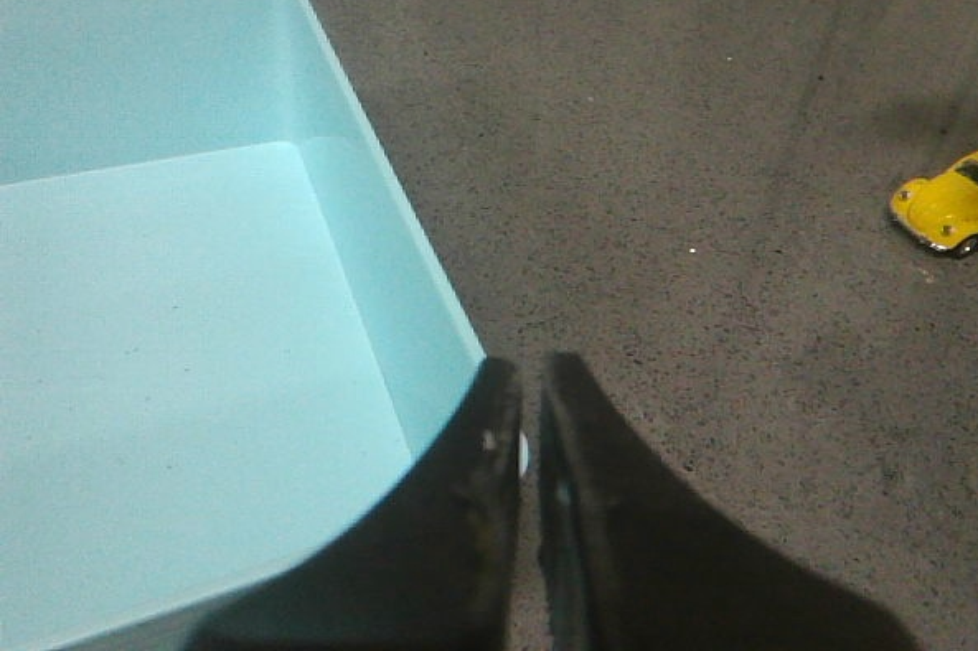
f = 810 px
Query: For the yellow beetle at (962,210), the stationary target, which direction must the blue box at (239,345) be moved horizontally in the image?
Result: right
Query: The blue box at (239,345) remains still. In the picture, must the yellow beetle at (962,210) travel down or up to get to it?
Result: down
